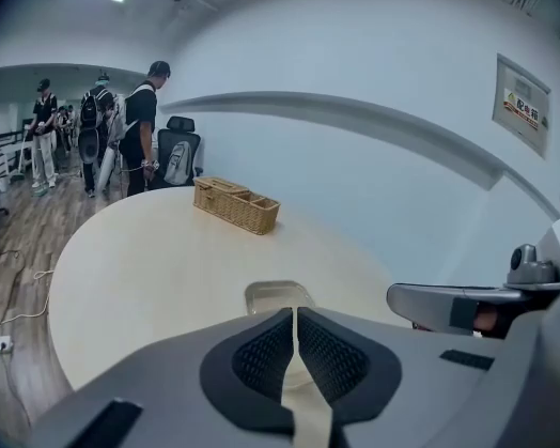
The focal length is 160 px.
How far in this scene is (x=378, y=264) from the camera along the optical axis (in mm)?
527

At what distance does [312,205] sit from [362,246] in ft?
2.01

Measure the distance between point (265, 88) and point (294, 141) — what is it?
503 millimetres

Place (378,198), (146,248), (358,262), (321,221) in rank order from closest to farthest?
1. (146,248)
2. (358,262)
3. (321,221)
4. (378,198)

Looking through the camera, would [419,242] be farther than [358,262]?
Yes

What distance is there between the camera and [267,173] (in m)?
1.37

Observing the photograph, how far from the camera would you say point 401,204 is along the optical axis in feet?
2.83

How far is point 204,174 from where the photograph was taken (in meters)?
1.87

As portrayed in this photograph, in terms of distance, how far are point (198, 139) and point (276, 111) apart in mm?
1012

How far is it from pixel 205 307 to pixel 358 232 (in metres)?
1.06

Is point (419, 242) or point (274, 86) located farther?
point (274, 86)

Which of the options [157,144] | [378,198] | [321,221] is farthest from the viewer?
[157,144]

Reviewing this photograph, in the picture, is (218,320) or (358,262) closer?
(218,320)

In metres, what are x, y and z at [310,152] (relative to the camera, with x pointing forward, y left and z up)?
(1.133, -0.221, 0.534)

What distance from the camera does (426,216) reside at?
2.557ft

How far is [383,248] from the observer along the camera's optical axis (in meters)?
0.97

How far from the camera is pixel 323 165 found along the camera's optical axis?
110.1 centimetres

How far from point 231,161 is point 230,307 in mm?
1600

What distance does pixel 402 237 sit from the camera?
885 mm

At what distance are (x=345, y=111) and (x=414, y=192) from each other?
704 millimetres

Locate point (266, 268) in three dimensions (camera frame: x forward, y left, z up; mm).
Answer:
(364, 32, -104)

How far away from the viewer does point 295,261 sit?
1.375 feet

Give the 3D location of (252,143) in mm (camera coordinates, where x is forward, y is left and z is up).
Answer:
(1398, 254, 735)
